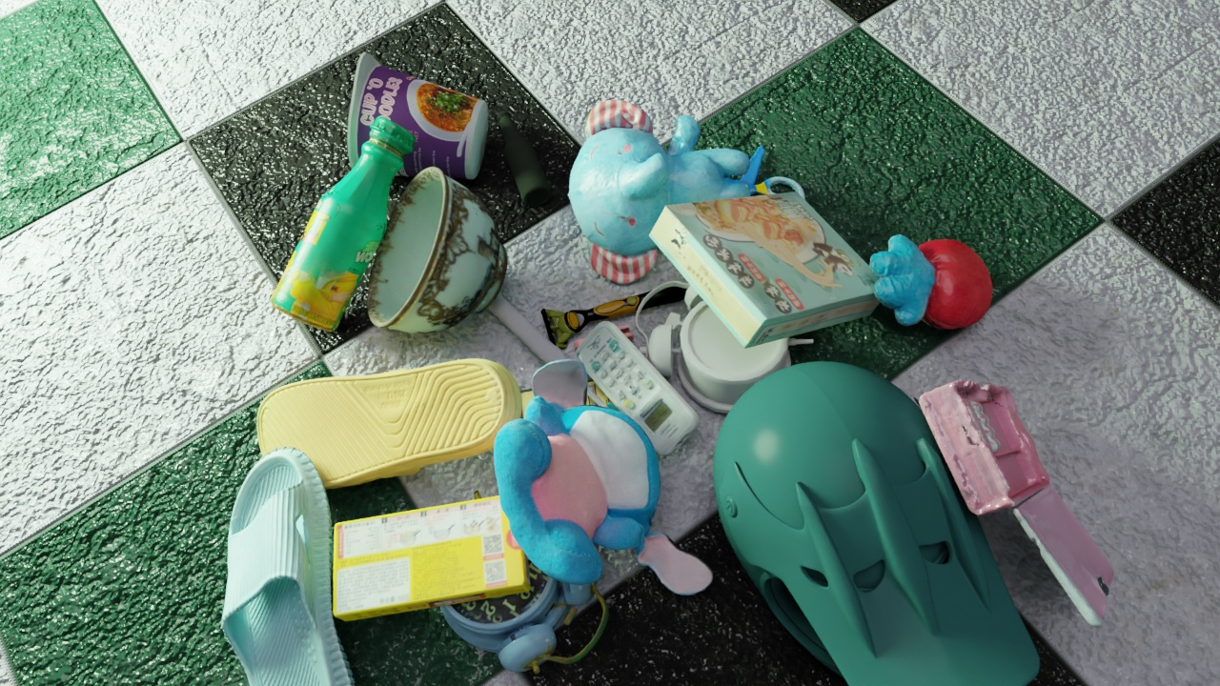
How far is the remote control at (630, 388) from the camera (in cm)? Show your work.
Edge pixels: (585, 336), (683, 441)
True size parallel to the image plane ~ 13.0 cm
Size in pixels = sqrt((683 - 585)**2 + (441 - 336)**2) = 144 px
Focal length ~ 870 px
Depth = focal length * true size / size in pixels = 870 * 13.0 / 144 = 78.5 cm
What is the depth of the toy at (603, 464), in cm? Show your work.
Edge pixels: (568, 360), (675, 594)
True size parallel to the image plane ~ 20.4 cm
Size in pixels = sqrt((675 - 568)**2 + (594 - 360)**2) = 257 px
Depth = focal length * true size / size in pixels = 870 * 20.4 / 257 = 69.1 cm
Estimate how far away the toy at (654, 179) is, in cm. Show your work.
Edge pixels: (682, 116), (630, 283)
True size parallel to the image plane ~ 17.1 cm
Size in pixels = sqrt((682 - 630)**2 + (283 - 116)**2) = 175 px
Depth = focal length * true size / size in pixels = 870 * 17.1 / 175 = 85.0 cm
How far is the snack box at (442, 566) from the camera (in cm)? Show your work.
Edge pixels: (333, 589), (526, 557)
True size parallel to the image plane ~ 15.4 cm
Size in pixels = sqrt((526 - 333)**2 + (589 - 557)**2) = 196 px
Depth = focal length * true size / size in pixels = 870 * 15.4 / 196 = 68.4 cm
